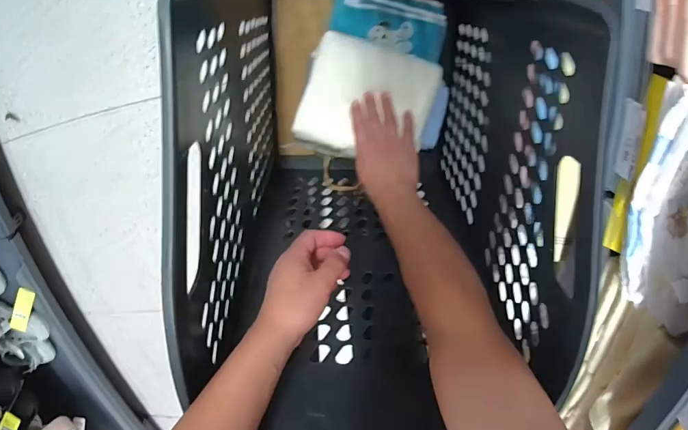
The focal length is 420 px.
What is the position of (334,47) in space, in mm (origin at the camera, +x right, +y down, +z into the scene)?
(-11, -248, 585)

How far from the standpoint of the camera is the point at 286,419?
15.95 inches

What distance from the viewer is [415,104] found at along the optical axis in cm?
61.8

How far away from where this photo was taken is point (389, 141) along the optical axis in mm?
593

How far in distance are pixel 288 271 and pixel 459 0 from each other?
545 mm

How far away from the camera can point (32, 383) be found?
1.003m

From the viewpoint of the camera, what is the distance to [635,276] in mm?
454

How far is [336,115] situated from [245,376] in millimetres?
418

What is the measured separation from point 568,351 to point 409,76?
0.434 m

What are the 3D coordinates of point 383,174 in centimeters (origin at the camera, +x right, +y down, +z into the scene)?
(5.3, -5.4, 56.2)

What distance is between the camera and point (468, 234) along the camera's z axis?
644 millimetres

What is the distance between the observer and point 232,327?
1.556 ft

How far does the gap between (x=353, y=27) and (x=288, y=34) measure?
0.139 metres

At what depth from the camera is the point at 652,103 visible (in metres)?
0.383

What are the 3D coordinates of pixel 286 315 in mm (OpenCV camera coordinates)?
(-52, 90, 370)

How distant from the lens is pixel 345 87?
2.009 feet
